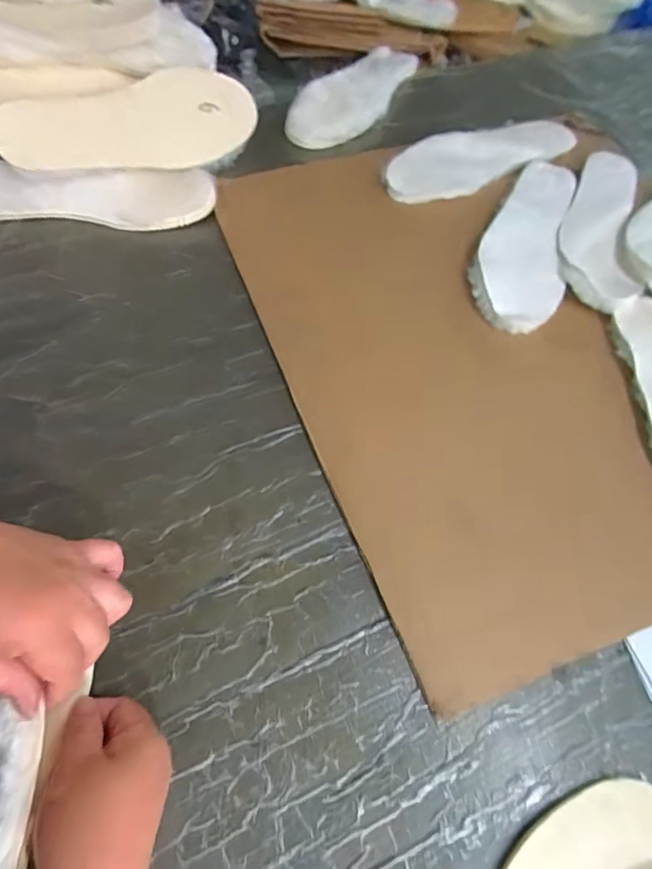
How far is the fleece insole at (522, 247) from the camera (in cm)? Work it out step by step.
Edges: (533, 161), (515, 334)
True span ≈ 19.5 cm
Span in the image = √((533 - 515)² + (334 - 161)²) = 174 px
Focal length ≈ 500 px
Depth = focal length × true span / span in the image = 500 × 19.5 / 174 = 56.0 cm
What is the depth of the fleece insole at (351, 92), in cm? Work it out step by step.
Edges: (284, 131), (419, 64)
True span ≈ 20.1 cm
Span in the image = √((419 - 284)² + (131 - 64)²) = 151 px
Depth = focal length × true span / span in the image = 500 × 20.1 / 151 = 66.6 cm
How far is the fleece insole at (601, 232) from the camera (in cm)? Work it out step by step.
Edges: (596, 152), (605, 314)
True span ≈ 18.5 cm
Span in the image = √((605 - 596)² + (314 - 152)²) = 162 px
Depth = focal length × true span / span in the image = 500 × 18.5 / 162 = 57.1 cm
